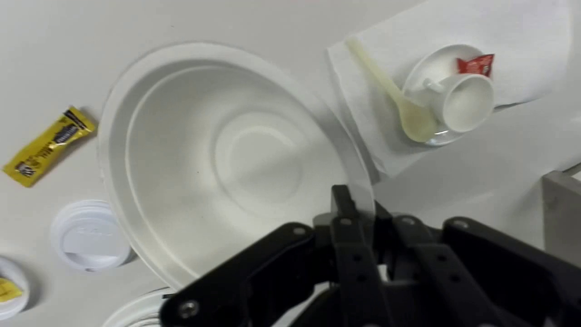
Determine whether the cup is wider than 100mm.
No.
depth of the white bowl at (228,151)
Approx. 207mm.
